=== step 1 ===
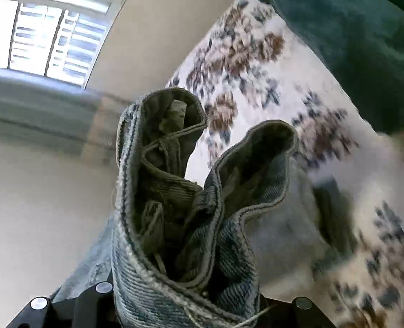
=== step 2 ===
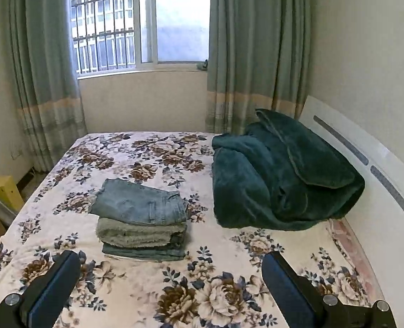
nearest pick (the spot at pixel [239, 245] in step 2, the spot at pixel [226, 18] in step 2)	The spot at pixel [239, 245] in step 2.
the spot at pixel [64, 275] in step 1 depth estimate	1.28 meters.
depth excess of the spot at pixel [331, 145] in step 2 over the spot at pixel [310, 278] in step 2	0.61 meters.
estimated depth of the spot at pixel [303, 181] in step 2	0.93 meters.
